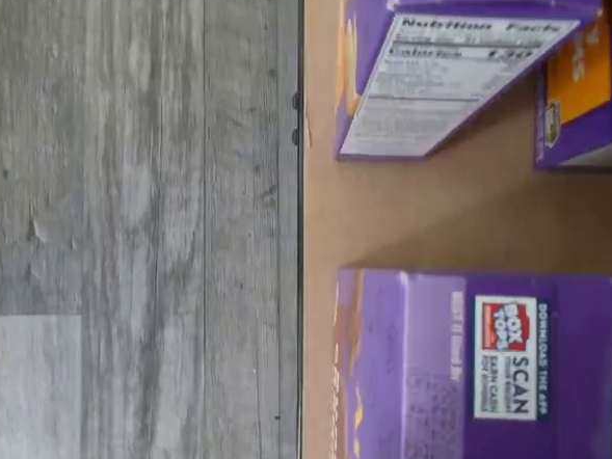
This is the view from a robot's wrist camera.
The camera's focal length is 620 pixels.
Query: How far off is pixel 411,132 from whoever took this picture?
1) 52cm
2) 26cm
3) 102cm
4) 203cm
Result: 2)
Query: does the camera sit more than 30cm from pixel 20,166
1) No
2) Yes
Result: 2)
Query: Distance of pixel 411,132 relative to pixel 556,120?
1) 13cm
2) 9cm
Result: 2)
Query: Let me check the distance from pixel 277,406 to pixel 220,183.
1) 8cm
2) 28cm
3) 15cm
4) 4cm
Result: 3)
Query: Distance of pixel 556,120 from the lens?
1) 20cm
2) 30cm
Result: 2)
